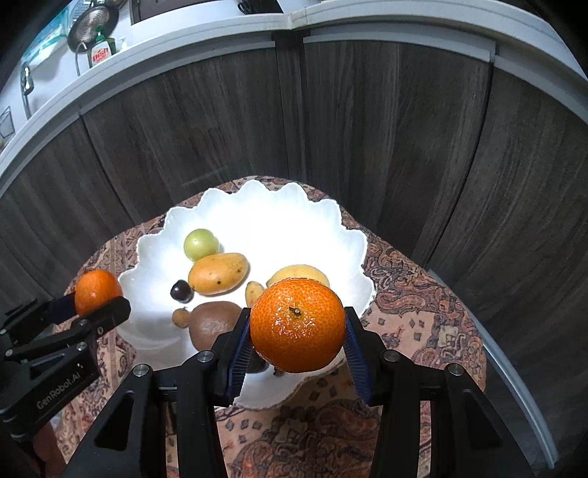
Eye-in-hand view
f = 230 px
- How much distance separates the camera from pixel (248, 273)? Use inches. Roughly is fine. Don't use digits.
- Eleven inches
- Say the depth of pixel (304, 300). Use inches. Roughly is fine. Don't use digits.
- Four inches
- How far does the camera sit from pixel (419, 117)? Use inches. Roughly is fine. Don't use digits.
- Eight inches
